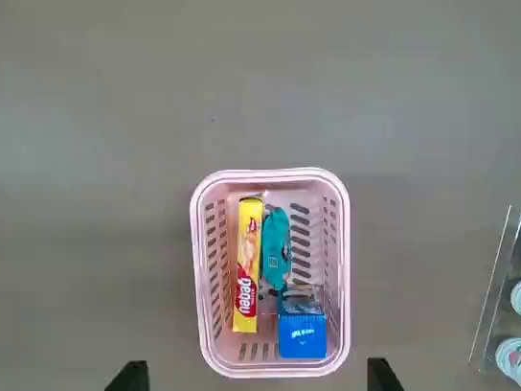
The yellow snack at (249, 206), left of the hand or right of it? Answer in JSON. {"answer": "left"}
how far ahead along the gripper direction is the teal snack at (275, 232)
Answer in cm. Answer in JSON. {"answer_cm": 41.4}
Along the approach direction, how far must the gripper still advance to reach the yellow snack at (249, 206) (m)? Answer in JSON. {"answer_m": 0.368}
